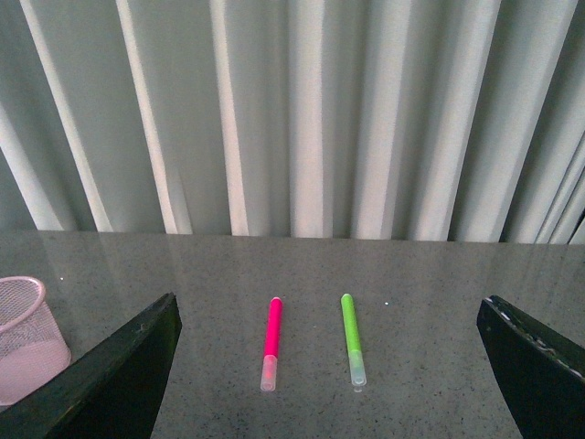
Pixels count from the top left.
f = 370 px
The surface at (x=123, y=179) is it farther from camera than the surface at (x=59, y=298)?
Yes
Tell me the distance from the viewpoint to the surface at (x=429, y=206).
Approximately 24.6 inches
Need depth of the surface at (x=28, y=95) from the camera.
Approximately 22.9 inches
